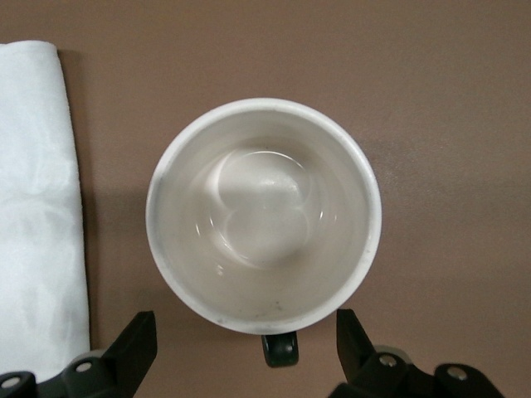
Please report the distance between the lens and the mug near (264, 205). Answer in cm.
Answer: 21.0 cm.
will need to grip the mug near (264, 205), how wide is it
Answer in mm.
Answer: That'd be about 93 mm.
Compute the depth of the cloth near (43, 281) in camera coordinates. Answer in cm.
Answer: Estimated at 21.0 cm.
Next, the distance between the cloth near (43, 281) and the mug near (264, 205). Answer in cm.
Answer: Roughly 15.4 cm in a straight line.
